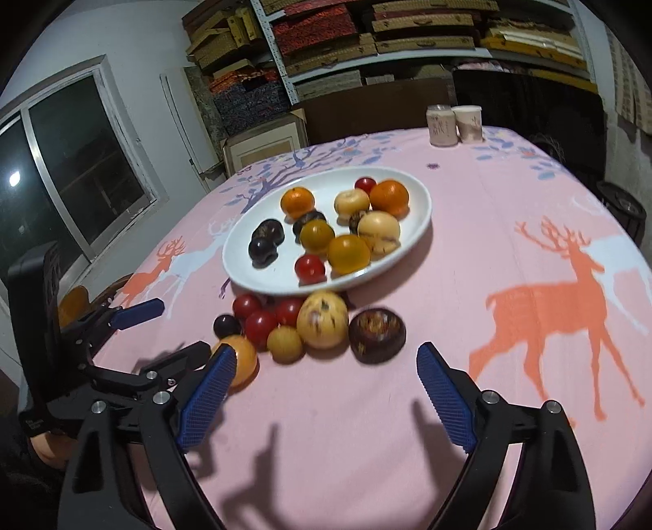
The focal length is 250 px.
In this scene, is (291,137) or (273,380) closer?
(273,380)

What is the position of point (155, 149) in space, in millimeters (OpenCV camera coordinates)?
(-1033, -768, 1093)

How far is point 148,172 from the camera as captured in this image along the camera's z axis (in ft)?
3.677

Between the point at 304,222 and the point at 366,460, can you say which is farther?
the point at 304,222

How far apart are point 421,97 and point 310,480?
4.819 ft

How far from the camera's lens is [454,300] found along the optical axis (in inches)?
7.43

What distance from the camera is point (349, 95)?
3.632ft

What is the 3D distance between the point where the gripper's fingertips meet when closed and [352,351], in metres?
0.062

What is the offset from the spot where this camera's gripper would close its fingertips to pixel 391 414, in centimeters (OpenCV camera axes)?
(4.0, 5.0, 1.1)

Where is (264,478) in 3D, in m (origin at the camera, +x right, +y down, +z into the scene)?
(-0.042, 0.134, 0.125)

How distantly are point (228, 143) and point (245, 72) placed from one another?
22.88 inches

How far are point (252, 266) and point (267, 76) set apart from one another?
1743mm

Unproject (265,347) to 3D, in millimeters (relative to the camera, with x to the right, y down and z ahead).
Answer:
(-55, 61, 210)

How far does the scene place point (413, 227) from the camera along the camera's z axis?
0.816ft

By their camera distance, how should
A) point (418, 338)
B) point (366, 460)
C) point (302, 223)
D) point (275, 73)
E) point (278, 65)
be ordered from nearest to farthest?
point (366, 460), point (418, 338), point (302, 223), point (278, 65), point (275, 73)

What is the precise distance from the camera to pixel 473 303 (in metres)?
0.180

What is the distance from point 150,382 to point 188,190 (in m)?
1.625

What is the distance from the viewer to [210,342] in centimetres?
23.3

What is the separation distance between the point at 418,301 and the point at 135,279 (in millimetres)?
491

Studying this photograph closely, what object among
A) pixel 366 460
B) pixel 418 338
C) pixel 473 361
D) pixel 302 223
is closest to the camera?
pixel 366 460

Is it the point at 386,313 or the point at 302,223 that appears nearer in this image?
the point at 386,313

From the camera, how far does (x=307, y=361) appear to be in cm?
18.9

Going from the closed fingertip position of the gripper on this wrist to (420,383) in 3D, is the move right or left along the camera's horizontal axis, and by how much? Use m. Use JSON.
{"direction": "right", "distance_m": 0.060}

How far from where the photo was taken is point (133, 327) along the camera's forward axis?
0.286 m

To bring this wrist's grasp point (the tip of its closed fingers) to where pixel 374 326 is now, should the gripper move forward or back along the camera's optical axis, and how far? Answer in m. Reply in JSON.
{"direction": "forward", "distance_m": 0.043}

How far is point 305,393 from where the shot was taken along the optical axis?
16.9 cm

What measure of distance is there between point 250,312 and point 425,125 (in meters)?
1.347
